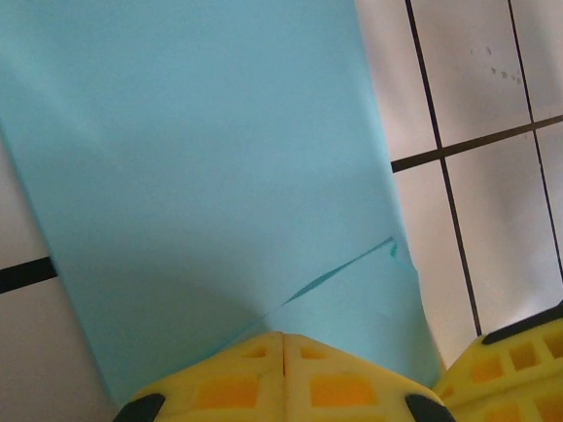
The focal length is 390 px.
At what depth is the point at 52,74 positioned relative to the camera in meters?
0.072

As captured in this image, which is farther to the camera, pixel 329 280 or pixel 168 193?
pixel 329 280

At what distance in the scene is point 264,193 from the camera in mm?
100

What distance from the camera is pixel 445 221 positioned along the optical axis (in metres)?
0.151

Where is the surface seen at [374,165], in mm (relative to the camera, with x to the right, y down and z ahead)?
(31, -15, 128)

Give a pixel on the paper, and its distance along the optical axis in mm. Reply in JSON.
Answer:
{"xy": [189, 154], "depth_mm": 88}

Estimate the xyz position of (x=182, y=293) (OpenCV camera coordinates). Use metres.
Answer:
(-0.022, 0.018, 0.084)

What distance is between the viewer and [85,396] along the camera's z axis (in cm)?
7.1

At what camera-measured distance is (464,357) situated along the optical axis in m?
0.134

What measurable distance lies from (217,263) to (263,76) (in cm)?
5.1

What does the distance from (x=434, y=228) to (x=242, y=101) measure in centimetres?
8.9

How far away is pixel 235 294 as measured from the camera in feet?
0.303

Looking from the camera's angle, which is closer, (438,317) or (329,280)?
(329,280)

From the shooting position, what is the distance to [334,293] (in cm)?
11.2

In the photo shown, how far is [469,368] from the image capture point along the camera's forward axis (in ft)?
0.420

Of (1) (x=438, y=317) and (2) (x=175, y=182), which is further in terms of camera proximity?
(1) (x=438, y=317)

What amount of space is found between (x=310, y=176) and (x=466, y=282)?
90 millimetres

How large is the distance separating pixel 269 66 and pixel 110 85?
4.3 centimetres
